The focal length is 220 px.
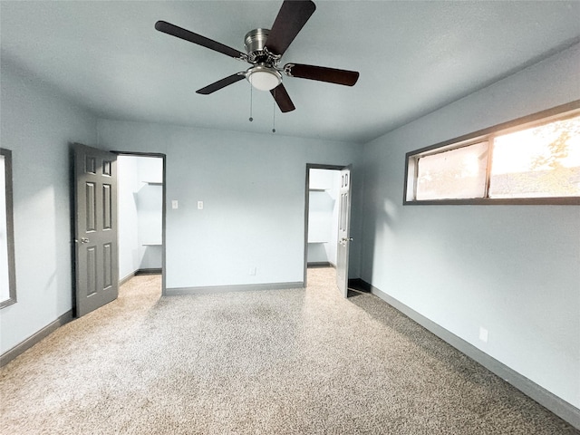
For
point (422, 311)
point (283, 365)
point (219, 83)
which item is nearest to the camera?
point (219, 83)

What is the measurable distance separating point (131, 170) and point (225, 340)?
11.1ft

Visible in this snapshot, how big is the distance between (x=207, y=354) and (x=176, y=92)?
2527 millimetres

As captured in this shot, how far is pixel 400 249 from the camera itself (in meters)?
3.03

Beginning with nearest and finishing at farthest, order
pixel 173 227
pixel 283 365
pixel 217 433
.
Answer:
pixel 217 433 → pixel 283 365 → pixel 173 227

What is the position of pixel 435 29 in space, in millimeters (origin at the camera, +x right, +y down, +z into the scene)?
(891, -1152, 1370)

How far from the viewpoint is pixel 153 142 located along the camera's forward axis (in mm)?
3156

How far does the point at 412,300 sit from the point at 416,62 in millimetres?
2531

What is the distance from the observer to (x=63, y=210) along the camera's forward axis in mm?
2441

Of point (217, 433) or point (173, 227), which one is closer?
point (217, 433)

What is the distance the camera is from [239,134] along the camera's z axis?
3.39 meters

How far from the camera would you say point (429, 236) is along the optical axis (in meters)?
2.58

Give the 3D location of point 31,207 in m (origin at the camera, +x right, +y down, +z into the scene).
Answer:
(-2.37, -0.09, 2.05)

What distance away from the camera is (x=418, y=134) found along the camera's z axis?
274cm

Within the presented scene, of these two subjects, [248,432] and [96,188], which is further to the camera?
[96,188]

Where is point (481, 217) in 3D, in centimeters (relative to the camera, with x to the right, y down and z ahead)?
(173, 0, 202)

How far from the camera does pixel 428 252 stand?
259cm

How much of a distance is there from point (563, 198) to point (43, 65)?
13.2 ft

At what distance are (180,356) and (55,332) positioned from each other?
147 cm

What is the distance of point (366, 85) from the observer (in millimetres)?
2037

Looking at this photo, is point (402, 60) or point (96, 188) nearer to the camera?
point (402, 60)

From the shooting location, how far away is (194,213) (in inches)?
131

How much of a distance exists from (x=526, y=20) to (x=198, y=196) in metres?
3.49
